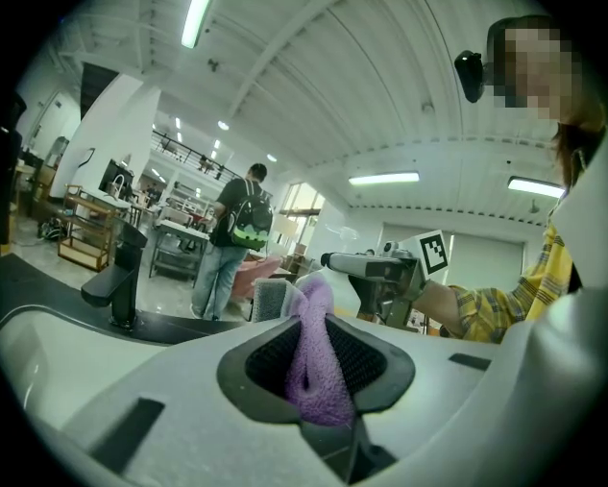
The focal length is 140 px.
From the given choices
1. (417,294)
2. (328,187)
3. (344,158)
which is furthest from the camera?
(328,187)

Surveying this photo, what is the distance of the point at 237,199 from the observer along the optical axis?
46.52 inches

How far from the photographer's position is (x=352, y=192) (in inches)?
146.30

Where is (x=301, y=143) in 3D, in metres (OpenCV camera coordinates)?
(-0.069, -1.968, 2.535)

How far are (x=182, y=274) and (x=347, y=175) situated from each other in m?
3.776

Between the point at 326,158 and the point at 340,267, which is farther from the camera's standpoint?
the point at 326,158

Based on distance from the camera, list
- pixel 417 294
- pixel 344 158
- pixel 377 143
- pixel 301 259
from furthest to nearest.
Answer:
pixel 301 259, pixel 344 158, pixel 377 143, pixel 417 294

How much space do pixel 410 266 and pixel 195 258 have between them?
2673 millimetres

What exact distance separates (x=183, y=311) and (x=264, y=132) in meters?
3.203

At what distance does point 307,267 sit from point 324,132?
138.62 inches

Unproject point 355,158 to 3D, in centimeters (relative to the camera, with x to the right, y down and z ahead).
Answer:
(92.5, -153.4, 232.0)

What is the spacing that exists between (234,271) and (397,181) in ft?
8.584

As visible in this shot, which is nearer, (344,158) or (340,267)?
(340,267)

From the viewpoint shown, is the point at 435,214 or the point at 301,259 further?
the point at 301,259

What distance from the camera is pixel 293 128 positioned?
2178 mm

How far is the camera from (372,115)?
144.6 cm

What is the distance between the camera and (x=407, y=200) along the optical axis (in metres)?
2.934

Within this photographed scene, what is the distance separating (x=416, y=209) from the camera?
3.116 meters

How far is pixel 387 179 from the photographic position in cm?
206.7

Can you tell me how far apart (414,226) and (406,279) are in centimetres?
408.1

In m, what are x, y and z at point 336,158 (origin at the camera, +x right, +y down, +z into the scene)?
(0.638, -1.686, 2.612)

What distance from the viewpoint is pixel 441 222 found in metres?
2.648

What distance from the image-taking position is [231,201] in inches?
45.77
